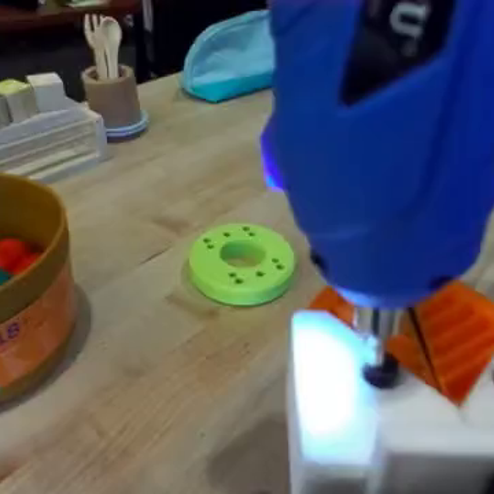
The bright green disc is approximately 0.086 metres in width.
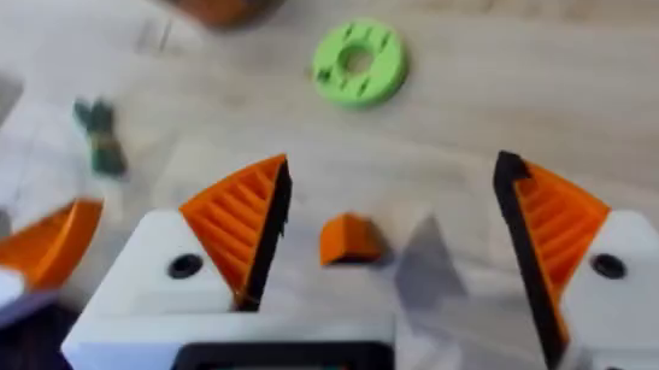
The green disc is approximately 0.089 metres in width.
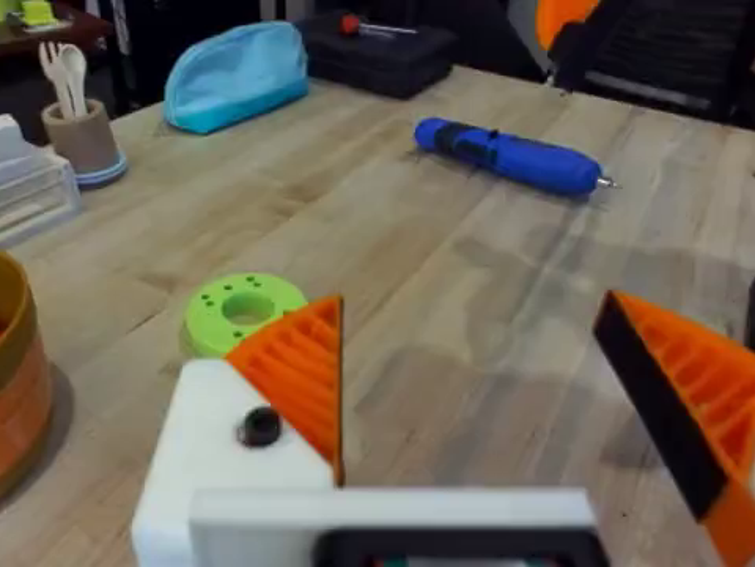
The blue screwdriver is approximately 0.040 metres in width.
